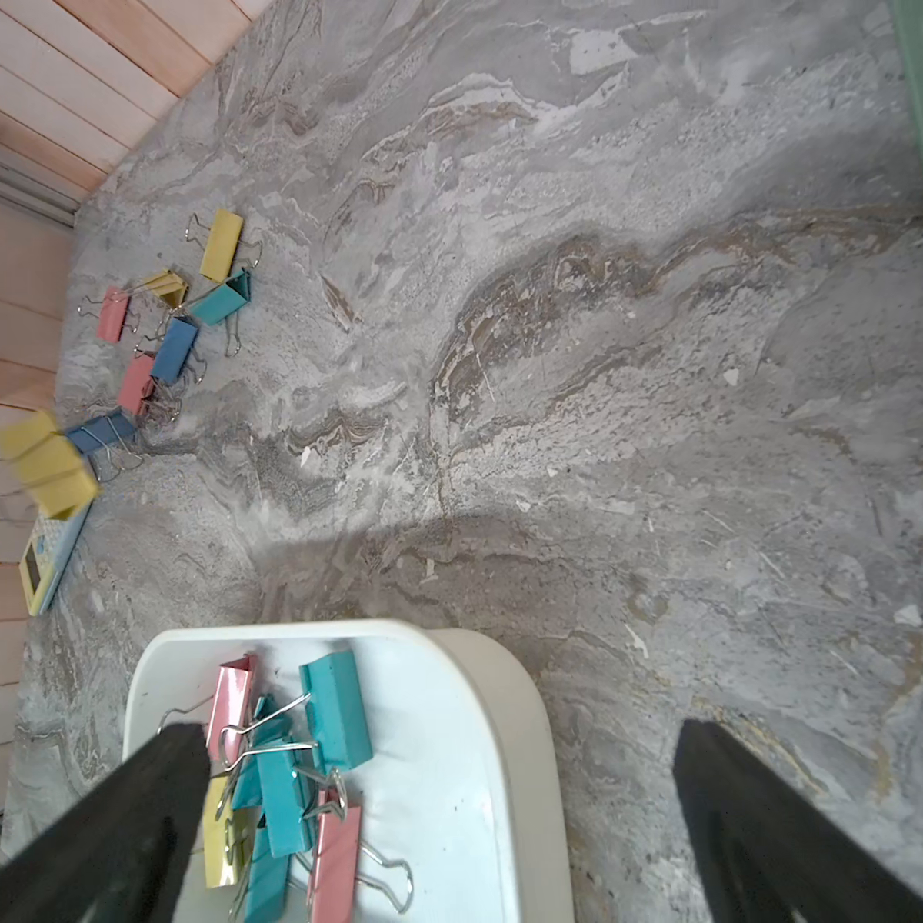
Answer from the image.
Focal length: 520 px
- To keep away from the yellow clip at [225, 232], should the gripper head left or head right?
(A) left
(B) right
- (B)
- To back the gripper away from the blue clip at [179, 338] along the image's horizontal axis, should it move left or right?
(A) left
(B) right
- (B)
- Does 20cm of forward motion undershoot the yellow clip at [225, 232], in terms of where the gripper's fingertips end up?
(A) No
(B) Yes
- (B)
